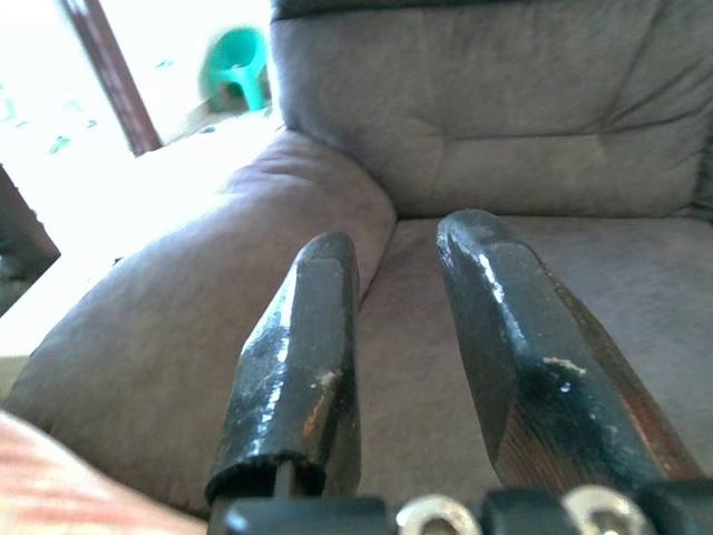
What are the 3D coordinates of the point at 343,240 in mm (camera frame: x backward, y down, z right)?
(-90, -4, -3)

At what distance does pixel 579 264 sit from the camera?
1.835 ft

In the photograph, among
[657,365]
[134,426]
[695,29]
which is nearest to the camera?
[134,426]

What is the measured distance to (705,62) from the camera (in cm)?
58.9

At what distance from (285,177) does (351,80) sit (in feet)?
0.620

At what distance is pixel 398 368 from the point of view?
47.3 cm

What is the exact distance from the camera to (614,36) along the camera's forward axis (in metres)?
0.599

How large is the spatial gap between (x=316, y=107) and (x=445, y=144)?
214mm

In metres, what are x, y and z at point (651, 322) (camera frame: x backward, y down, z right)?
(-0.464, 0.067, 0.311)

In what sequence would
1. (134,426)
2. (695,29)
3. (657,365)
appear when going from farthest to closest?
(695,29), (657,365), (134,426)

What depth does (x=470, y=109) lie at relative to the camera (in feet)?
2.153

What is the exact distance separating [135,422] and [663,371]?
1.556ft

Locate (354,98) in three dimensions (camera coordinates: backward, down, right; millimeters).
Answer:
(-688, -249, -3)

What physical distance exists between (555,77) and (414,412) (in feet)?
1.644

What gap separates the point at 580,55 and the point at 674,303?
35.7cm

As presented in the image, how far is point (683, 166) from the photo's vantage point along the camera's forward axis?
2.073 ft

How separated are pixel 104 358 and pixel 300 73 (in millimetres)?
524

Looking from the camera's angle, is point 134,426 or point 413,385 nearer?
point 134,426

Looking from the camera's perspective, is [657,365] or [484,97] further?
[484,97]

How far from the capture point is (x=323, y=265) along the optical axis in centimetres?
7.3

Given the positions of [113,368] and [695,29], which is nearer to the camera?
[113,368]

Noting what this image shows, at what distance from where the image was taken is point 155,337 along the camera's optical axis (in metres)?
0.394

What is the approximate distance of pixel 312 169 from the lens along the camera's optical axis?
2.208 ft
